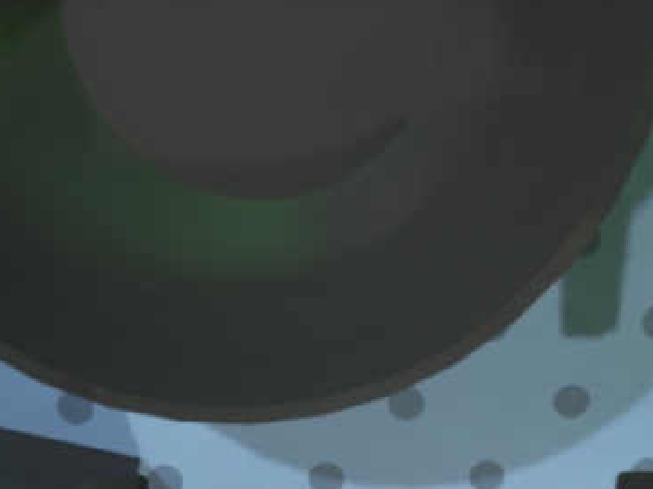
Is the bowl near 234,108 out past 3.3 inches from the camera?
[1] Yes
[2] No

1

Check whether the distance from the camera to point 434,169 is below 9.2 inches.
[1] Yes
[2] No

1

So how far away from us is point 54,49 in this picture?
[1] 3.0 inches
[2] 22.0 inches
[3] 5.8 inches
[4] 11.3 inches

3

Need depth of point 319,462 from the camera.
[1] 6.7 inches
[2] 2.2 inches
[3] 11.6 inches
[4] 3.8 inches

1

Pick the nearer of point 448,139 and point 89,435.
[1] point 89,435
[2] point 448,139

2

